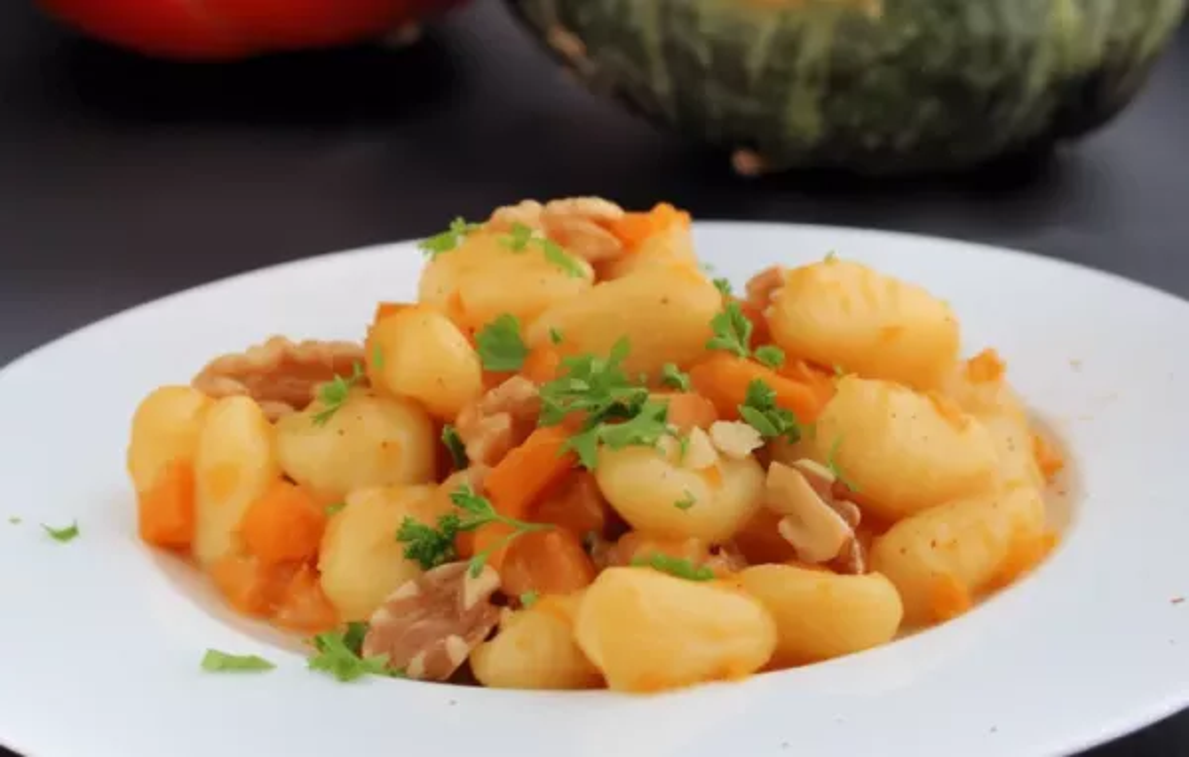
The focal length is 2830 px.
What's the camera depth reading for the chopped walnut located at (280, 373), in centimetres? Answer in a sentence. Relative to the camera, the chopped walnut located at (280, 373) sits at a depth of 50.4 centimetres.
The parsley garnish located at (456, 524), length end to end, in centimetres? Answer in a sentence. Tip to tip, the parsley garnish located at (456, 524) measures about 2.5 centimetres.
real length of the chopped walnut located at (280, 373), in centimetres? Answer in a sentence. The span of the chopped walnut located at (280, 373) along its longest direction is 3.0 centimetres.
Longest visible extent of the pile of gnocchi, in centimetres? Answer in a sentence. Physically, the pile of gnocchi is about 15.0 centimetres in length.
